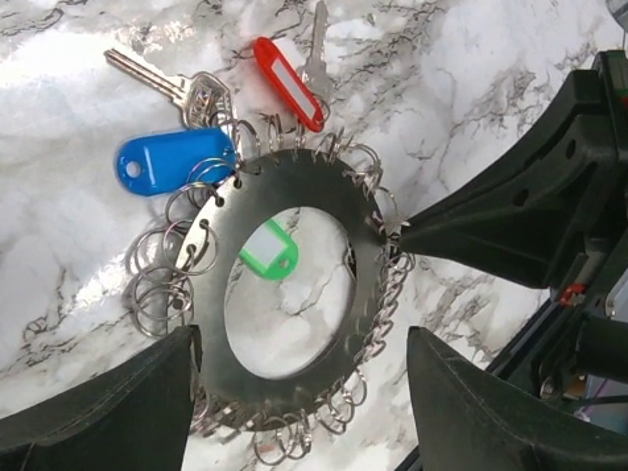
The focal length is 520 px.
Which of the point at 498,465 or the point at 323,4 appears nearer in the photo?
the point at 498,465

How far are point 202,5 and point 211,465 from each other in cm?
19.9

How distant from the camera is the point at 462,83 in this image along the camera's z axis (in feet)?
1.15

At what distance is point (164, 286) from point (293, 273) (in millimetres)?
71

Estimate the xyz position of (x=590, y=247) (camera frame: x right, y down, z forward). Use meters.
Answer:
(0.118, 0.005, 0.218)

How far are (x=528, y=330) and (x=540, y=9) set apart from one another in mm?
274

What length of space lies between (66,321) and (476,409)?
0.506ft

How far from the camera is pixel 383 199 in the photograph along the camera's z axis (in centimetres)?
30.4

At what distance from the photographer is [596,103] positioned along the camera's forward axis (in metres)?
0.20

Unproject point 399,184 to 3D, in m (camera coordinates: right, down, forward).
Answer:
(0.051, -0.030, 0.313)

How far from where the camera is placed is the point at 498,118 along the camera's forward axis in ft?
1.28

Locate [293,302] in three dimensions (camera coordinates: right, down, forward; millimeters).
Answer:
(-10, 34, 261)

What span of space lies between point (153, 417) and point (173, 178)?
117 millimetres

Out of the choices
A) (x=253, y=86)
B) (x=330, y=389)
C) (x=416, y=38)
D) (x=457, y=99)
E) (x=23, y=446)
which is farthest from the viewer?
(x=457, y=99)

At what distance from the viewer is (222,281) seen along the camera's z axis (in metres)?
0.23

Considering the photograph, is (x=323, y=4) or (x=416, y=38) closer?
(x=323, y=4)

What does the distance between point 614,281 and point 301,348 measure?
153 mm

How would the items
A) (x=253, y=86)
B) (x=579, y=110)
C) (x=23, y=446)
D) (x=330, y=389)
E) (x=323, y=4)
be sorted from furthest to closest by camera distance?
(x=330, y=389)
(x=323, y=4)
(x=253, y=86)
(x=579, y=110)
(x=23, y=446)

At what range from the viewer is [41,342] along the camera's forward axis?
0.18m

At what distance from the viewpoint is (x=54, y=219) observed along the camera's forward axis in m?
0.18

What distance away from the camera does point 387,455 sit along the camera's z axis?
331mm

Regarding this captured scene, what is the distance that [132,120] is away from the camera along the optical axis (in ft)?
0.65
